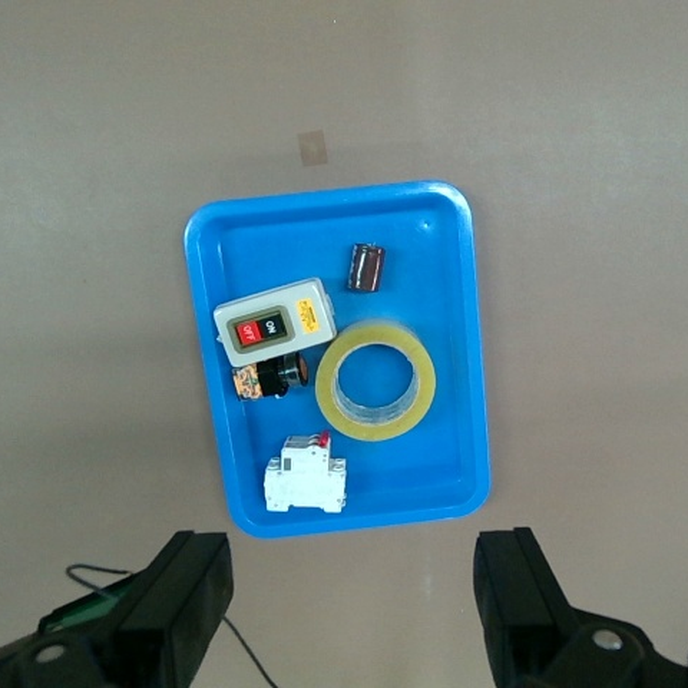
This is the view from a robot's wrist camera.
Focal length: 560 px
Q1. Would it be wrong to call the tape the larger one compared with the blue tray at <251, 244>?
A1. yes

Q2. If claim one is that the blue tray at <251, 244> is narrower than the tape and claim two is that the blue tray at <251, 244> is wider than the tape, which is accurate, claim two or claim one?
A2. claim two

